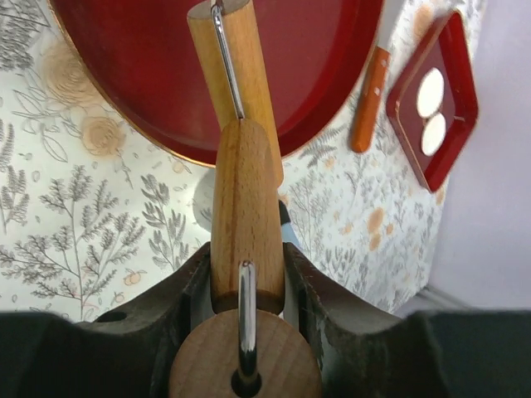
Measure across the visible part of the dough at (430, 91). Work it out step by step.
True span ≈ 6.8 cm
Opposite edges: (424, 118), (437, 68)
Span in pixels = √((437 - 424)² + (118 - 68)²) = 52 px
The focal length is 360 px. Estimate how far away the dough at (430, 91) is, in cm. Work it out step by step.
Depth = focal length × true span / span in pixels = 360 × 6.8 / 52 = 47.1 cm
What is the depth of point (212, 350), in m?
0.080
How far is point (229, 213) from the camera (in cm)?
12.9
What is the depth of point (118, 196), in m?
0.266
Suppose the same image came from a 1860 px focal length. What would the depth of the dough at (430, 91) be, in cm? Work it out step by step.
Depth = focal length × true span / span in pixels = 1860 × 6.8 / 52 = 243.2 cm
